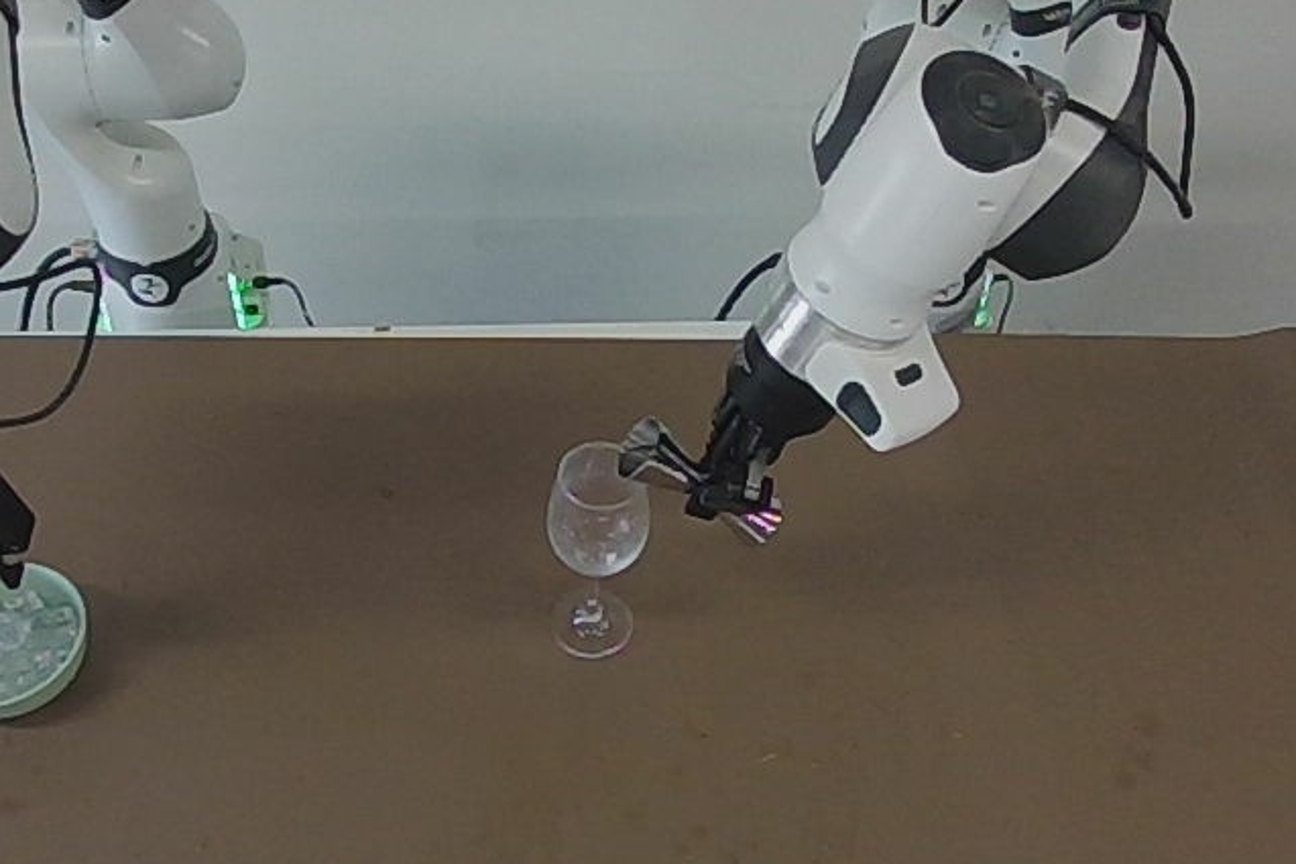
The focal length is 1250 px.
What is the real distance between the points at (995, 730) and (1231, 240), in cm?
140.2
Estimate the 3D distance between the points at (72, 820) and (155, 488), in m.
0.322
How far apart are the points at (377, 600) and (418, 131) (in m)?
0.958
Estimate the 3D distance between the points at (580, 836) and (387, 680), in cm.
20.6
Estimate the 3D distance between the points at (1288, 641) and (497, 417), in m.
0.716
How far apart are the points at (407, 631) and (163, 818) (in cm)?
24.3
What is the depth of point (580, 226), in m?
1.912
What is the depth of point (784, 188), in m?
1.866
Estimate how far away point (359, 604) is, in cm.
105.7
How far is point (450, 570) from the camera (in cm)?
107.9
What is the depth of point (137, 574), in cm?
107.1
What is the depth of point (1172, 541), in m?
1.107
